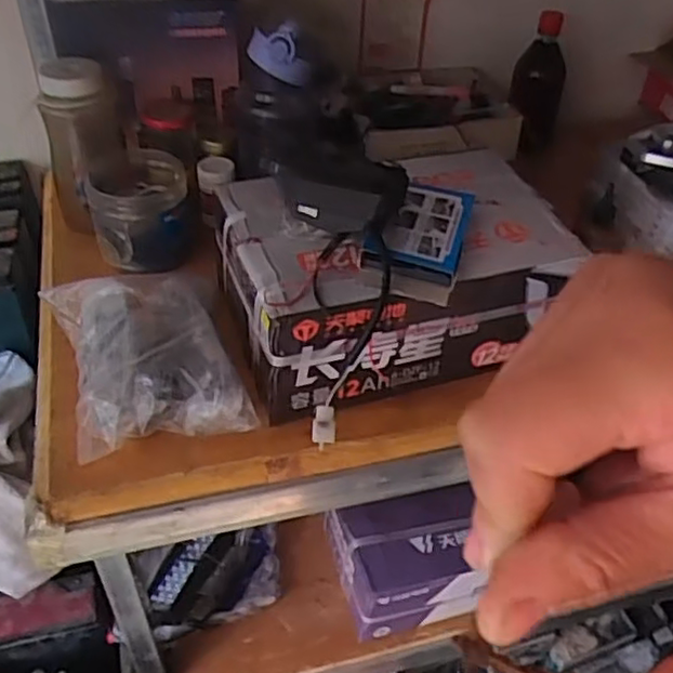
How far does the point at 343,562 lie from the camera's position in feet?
3.19

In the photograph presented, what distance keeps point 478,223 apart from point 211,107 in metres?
0.37

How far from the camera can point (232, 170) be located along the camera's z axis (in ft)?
2.64

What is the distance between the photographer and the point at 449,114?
1013 millimetres

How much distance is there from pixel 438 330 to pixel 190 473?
0.812 feet

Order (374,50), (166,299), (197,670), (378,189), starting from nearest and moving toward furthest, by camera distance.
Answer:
(378,189) < (166,299) < (197,670) < (374,50)

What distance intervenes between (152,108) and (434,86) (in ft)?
1.38

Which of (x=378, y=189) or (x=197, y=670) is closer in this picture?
(x=378, y=189)

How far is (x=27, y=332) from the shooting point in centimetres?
86.8

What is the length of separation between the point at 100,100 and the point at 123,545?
44.7cm

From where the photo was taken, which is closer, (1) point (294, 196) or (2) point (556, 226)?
(1) point (294, 196)

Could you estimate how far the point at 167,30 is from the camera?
0.77m

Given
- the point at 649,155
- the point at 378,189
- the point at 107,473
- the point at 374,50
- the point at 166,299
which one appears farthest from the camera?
the point at 374,50

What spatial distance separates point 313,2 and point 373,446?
0.61 m

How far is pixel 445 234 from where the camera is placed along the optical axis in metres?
0.61

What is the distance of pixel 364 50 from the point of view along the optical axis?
101.3 centimetres

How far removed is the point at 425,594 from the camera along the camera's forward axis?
35.94 inches

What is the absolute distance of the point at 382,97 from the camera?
981 millimetres

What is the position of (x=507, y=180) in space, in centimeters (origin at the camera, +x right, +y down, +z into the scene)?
(17.7, -16.1, 73.1)

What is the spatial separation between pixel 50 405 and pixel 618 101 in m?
0.97

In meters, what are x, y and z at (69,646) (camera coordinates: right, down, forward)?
(-0.336, 0.390, 0.892)

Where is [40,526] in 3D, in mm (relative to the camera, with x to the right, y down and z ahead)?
(-232, 149, 556)

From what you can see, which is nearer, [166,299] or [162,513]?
[162,513]
